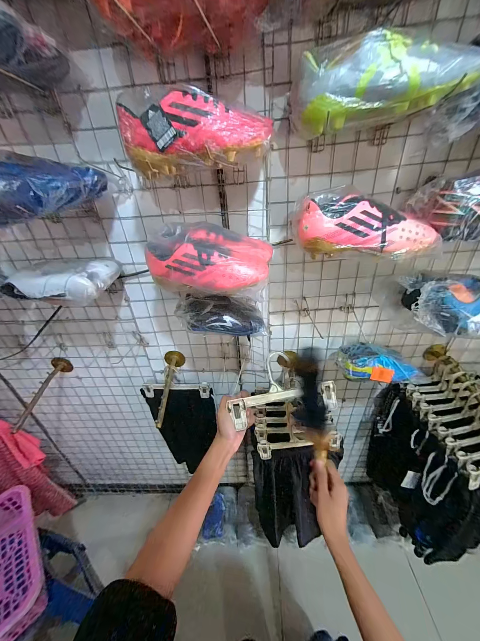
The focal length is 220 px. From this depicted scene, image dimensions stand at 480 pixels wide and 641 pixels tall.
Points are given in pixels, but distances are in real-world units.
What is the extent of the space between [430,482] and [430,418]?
7.47 inches

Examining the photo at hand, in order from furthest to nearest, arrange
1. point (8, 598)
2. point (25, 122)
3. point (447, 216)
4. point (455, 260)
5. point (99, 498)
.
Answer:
point (99, 498) → point (8, 598) → point (455, 260) → point (25, 122) → point (447, 216)

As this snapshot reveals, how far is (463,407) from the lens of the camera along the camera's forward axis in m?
0.661

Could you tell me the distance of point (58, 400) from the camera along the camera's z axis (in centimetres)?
96.6

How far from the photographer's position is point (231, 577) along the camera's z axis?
40.00 inches

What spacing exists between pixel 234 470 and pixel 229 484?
0.456 ft

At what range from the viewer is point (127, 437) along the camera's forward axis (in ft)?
3.541

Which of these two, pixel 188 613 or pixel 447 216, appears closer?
pixel 447 216

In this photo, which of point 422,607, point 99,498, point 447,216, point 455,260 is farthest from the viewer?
point 99,498

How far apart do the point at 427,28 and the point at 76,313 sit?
105.7 centimetres

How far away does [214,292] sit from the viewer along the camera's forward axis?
45.6cm

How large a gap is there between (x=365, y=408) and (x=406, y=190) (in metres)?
0.795

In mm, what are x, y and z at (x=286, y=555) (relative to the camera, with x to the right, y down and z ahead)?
(216, 1084, 1030)

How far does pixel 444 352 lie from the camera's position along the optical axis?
75.4 centimetres

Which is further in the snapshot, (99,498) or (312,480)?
(99,498)

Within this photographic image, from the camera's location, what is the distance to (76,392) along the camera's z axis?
0.925 metres

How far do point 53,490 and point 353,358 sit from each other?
1.420 m

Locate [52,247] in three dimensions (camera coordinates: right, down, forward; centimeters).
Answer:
(-52.0, -20.2, 61.8)

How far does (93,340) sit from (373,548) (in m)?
1.508

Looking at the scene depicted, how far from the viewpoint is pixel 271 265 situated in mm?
625

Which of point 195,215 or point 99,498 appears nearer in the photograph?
point 195,215

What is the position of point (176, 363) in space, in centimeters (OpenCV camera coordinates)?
(-23.2, 15.7, 81.1)

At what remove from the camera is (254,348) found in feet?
2.550
